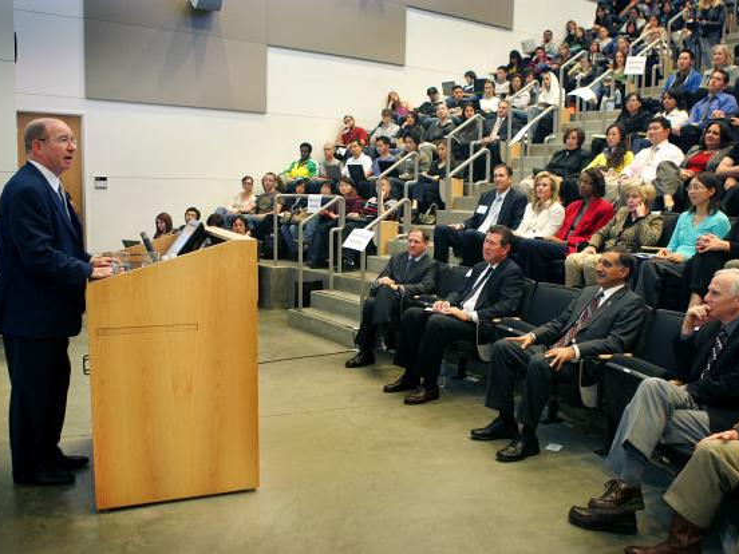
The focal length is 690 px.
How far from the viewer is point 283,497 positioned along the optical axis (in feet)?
9.86

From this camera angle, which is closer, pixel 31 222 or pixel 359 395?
pixel 31 222

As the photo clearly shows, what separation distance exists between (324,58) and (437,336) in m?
7.50

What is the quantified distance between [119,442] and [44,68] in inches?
295

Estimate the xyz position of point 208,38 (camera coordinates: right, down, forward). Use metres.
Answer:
(-2.26, -3.36, 9.76)

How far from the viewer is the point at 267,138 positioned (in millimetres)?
10370

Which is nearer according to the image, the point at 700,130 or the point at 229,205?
the point at 700,130

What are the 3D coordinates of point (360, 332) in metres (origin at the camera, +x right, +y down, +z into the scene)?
(-0.07, 0.44, 5.44)

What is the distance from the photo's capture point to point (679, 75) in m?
7.37

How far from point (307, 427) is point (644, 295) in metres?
2.18

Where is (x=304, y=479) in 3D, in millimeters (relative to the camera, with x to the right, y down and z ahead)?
(-300, 940, 3206)

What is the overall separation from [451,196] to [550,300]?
3722 mm

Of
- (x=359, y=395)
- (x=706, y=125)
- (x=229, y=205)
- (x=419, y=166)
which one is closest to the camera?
(x=359, y=395)

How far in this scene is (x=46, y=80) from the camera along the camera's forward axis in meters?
8.78

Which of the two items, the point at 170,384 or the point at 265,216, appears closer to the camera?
the point at 170,384

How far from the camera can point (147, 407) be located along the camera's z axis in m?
2.79

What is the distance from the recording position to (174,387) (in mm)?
2820

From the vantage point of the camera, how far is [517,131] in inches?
347

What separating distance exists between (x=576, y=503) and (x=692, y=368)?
798mm

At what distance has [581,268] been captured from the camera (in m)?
4.68

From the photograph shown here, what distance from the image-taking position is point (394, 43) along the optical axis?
37.9ft

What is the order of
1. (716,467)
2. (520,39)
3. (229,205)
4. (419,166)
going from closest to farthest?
(716,467) < (419,166) < (229,205) < (520,39)

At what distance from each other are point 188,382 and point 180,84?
768 cm
